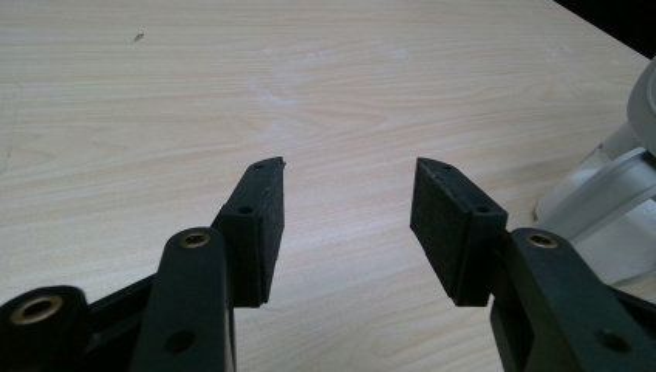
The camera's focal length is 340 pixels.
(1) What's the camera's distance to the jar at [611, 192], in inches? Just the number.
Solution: 6.6
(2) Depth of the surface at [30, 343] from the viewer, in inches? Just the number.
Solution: 2.0
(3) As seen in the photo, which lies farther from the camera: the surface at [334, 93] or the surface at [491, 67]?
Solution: surface at [491, 67]
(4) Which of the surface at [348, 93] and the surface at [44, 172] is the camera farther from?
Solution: surface at [348, 93]
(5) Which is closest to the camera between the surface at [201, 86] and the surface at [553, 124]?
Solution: surface at [201, 86]
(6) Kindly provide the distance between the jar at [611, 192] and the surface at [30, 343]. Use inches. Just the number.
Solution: 8.8
